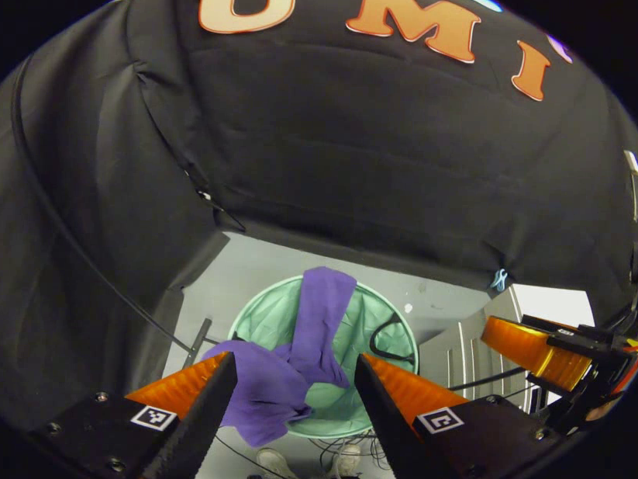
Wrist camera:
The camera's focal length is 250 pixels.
Prompt: Along the viewing direction, how far away is the light floor located at [253, 271]? Give it in inches. A rough figure will do.
Response: 32 in.

Prompt: Can you see whether pixel [405, 78] or pixel [335, 248] is farther from the camera?
Response: Pixel [335, 248].

Prompt: What depth would a depth sensor at the camera report for pixel [110, 124]? Give it in inches. A rough figure will do.
Response: 13 in.

Prompt: Where along the depth axis is pixel [320, 68], counting from the camera? Give it in inches. A rough figure will do.
Response: 15 in.

Prompt: Please estimate how far pixel [110, 124] lies from the light floor located at [253, 271]. Give it in inches. A rough figure will do.
Response: 26 in.

Prompt: I want to know how far pixel [215, 385] is from the camera. Give it in inches. A rough figure will do.
Response: 4 in.

Prompt: How much distance separates the camera from pixel [306, 443]? Give it in inches. A rough figure will do.
Response: 16 in.

